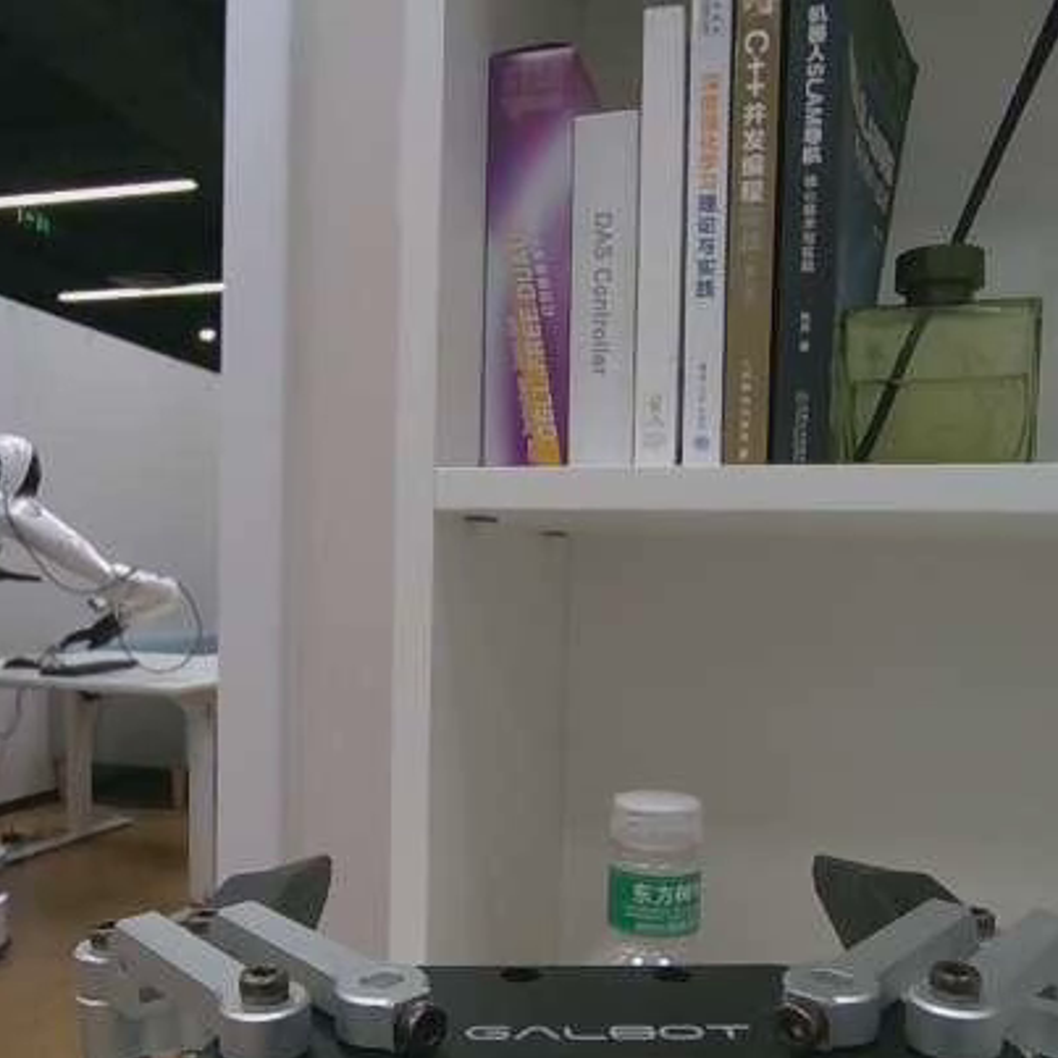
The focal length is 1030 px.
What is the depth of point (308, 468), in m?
0.718
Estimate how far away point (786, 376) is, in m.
0.442
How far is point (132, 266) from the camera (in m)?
6.208
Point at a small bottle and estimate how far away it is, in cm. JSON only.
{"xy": [655, 886], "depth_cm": 43.4}
